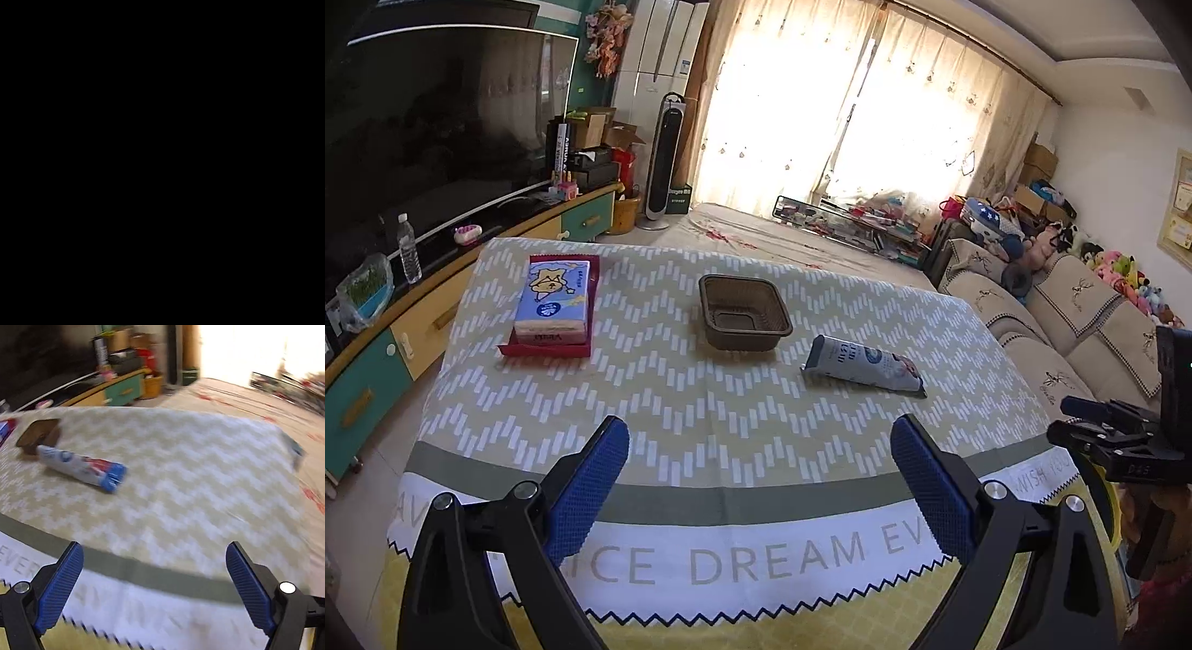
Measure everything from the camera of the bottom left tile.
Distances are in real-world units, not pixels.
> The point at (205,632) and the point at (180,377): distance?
about 2.51 meters
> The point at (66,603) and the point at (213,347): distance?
about 2.84 meters
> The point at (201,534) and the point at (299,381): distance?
about 2.51 meters
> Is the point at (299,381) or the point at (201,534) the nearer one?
the point at (201,534)
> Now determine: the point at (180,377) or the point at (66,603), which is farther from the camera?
the point at (180,377)
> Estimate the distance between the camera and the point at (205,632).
about 0.13 meters
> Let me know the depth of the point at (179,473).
about 0.25 meters
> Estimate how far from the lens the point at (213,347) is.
about 2.16 meters
